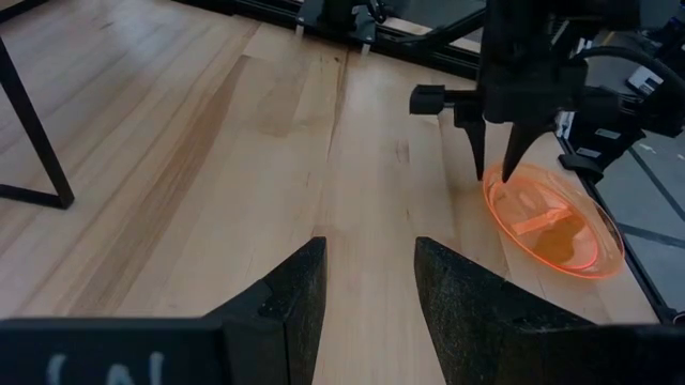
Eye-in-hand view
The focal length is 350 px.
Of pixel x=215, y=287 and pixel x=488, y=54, pixel x=488, y=54 is higher.
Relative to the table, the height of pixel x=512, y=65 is 5.3 inches.
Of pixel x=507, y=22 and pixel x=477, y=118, pixel x=477, y=118 is lower.
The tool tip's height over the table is 5.9 inches.
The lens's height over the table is 9.4 inches.
